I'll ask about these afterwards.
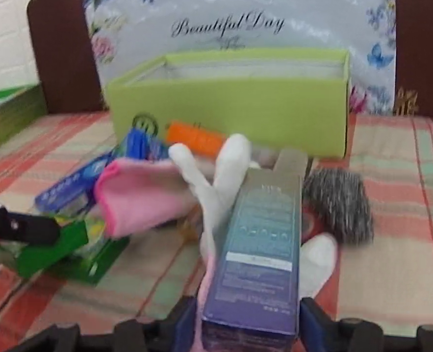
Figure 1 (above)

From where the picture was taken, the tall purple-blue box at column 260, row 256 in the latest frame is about 14.3 centimetres away.
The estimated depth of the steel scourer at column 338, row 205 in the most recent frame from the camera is 26.5 centimetres.
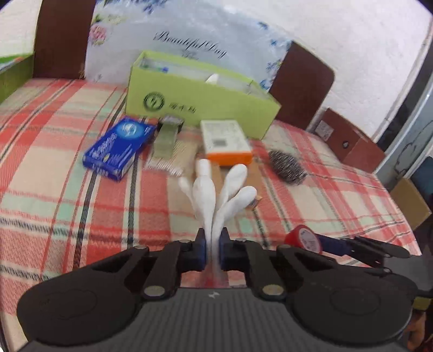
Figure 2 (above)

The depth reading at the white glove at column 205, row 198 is 14.9 centimetres.
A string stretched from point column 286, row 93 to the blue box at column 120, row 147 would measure 48.5 centimetres.
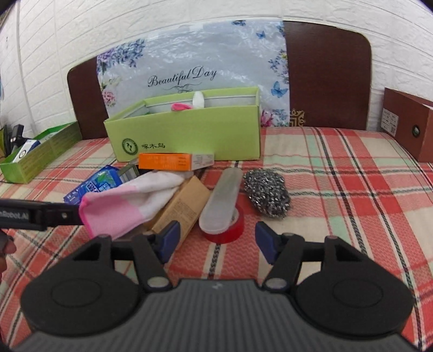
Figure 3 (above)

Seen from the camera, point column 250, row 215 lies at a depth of 22.3 centimetres.
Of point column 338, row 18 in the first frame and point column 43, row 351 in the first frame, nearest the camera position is point column 43, row 351 in the first frame.
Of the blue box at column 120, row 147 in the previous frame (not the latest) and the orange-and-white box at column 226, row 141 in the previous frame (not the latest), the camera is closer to the blue box.
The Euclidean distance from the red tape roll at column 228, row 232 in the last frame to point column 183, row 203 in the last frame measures 5.6 centimetres.
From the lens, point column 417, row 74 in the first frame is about 44.2 centimetres away.
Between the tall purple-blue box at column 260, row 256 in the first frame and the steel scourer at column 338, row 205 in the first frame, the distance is 14.4 centimetres.
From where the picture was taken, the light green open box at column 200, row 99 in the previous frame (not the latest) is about 31.7 centimetres away.
